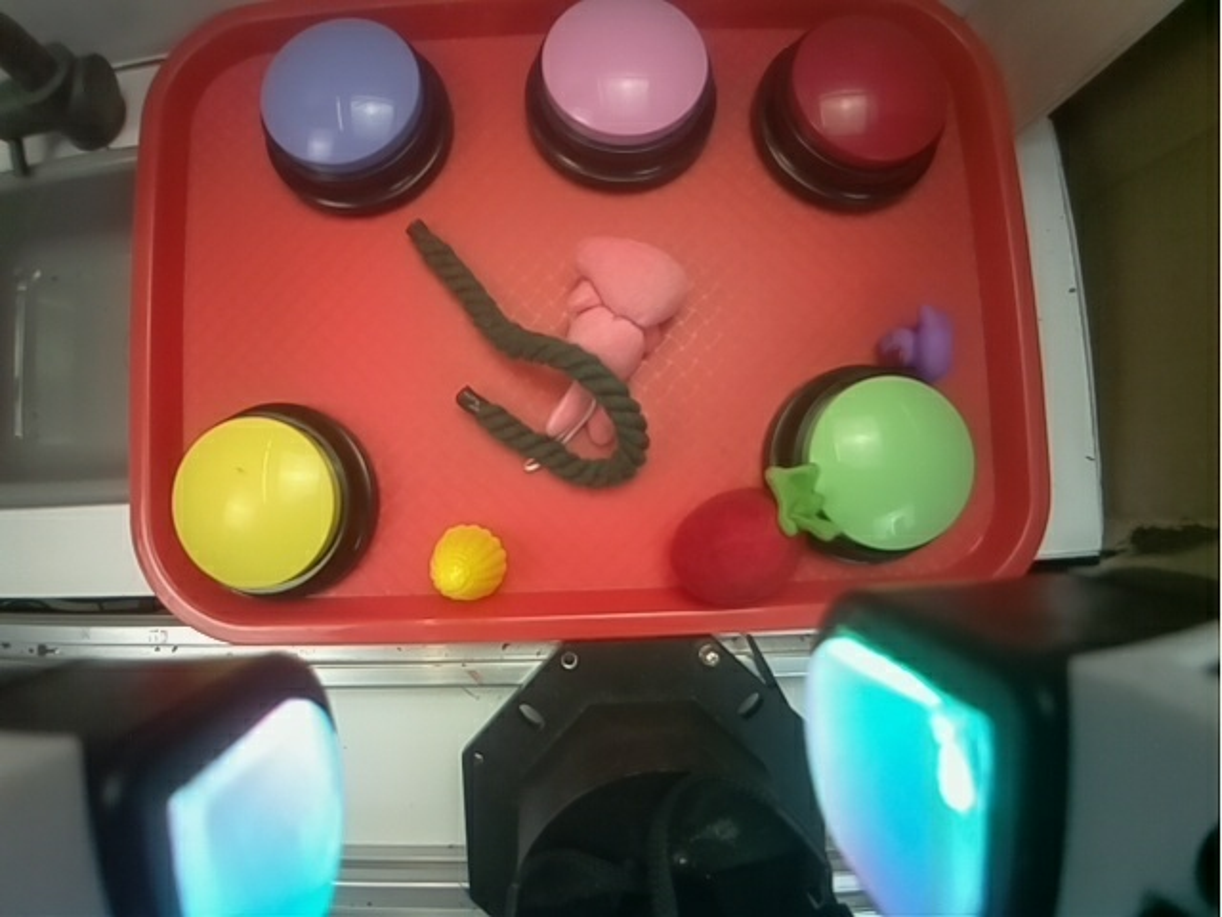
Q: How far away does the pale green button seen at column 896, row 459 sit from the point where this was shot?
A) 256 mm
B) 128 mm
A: A
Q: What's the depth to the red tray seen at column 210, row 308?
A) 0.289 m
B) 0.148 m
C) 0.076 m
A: A
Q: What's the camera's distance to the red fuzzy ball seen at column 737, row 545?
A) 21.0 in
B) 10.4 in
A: B
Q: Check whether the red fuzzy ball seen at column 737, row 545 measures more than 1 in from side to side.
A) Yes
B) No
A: A
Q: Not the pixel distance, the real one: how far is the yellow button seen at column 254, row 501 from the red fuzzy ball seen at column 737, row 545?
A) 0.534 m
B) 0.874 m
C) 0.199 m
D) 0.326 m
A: C
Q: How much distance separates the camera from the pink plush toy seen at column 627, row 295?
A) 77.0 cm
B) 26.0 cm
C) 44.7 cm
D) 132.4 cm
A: B
